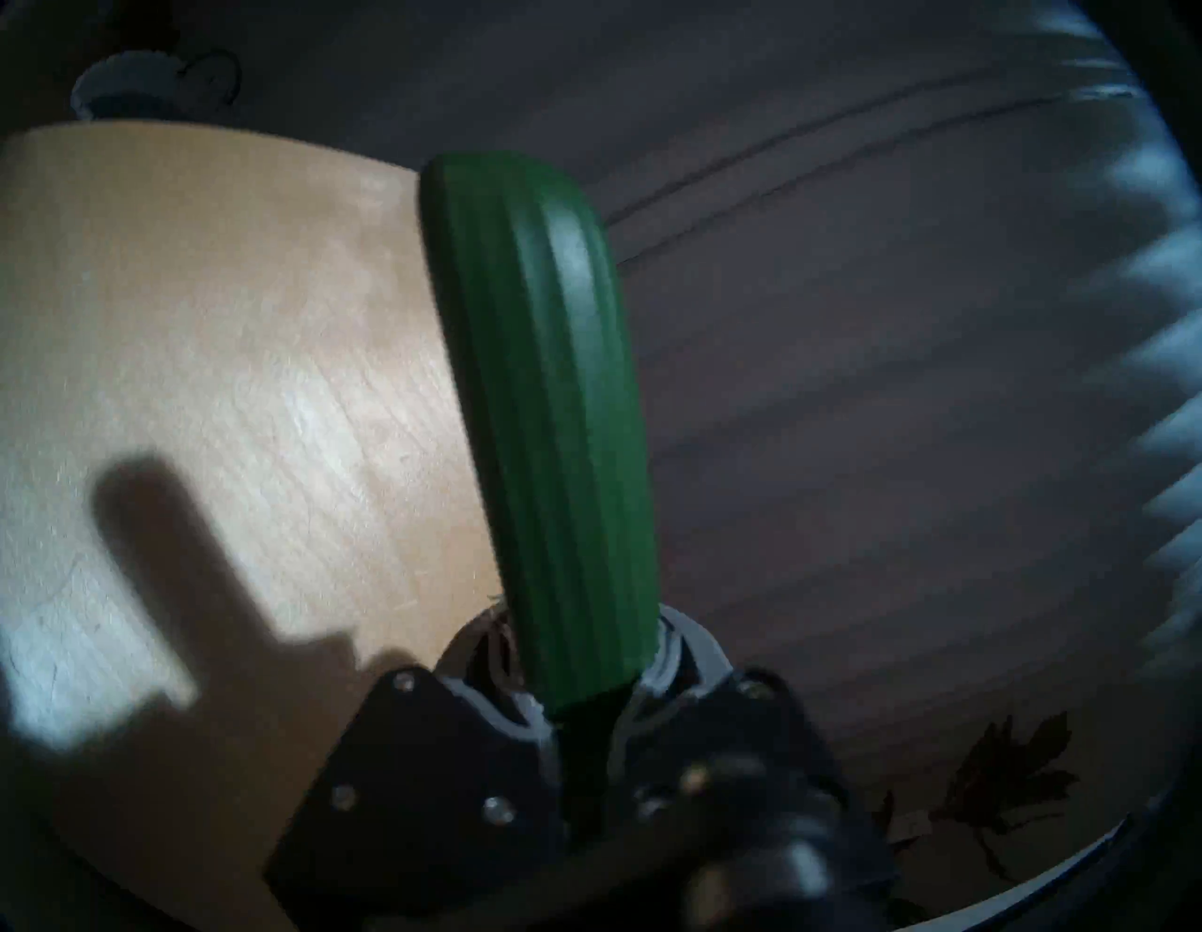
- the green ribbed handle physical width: 28 millimetres
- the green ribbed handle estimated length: 92 millimetres
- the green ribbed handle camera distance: 61 millimetres
